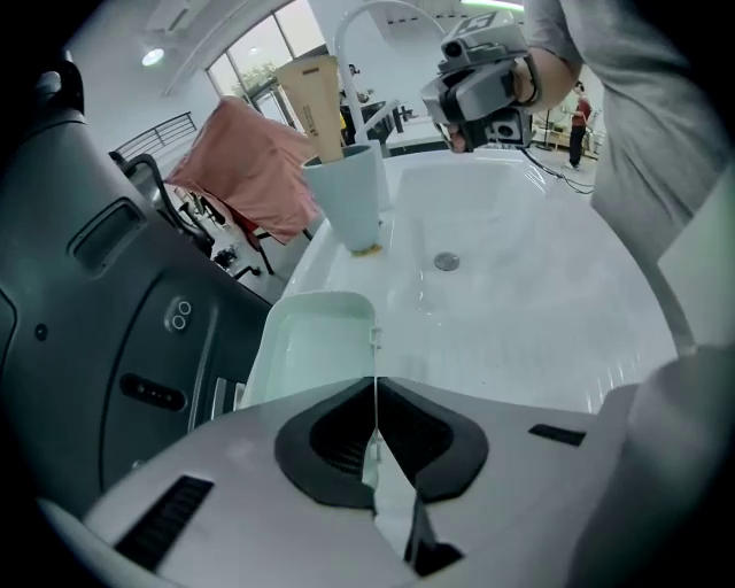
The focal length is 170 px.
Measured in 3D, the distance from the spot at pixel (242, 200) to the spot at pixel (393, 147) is 30.0 inches.
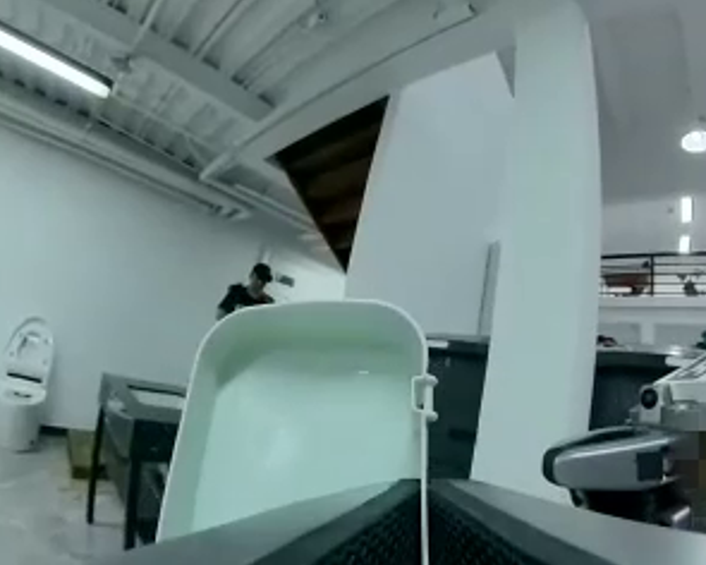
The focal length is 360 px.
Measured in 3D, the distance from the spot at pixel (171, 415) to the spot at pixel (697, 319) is 279.0 inches.
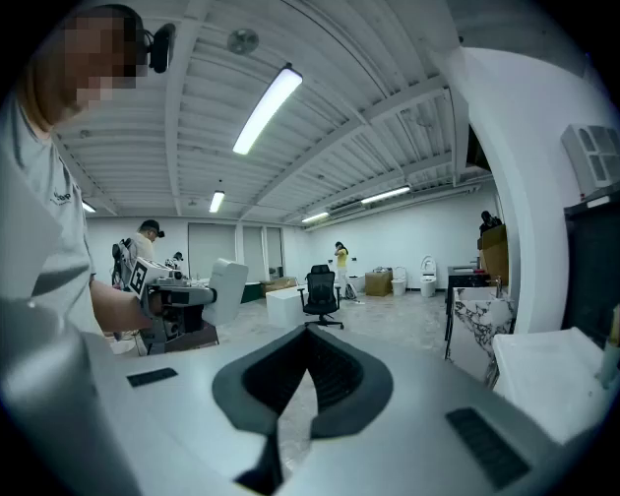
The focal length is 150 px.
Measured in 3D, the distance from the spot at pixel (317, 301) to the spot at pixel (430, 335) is 72.0 inches.
